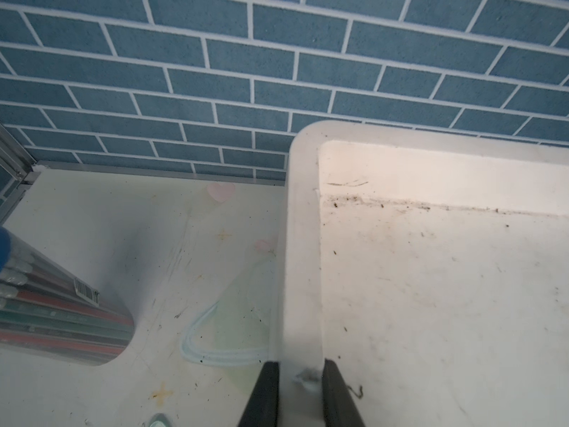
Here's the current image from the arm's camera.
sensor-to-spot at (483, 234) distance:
142 millimetres
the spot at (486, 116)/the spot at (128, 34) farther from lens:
the spot at (486, 116)
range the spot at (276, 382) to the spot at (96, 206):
470 millimetres
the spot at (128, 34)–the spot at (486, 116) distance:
529 millimetres
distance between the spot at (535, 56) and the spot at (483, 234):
341 millimetres
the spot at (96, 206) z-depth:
419 millimetres
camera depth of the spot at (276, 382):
71 millimetres
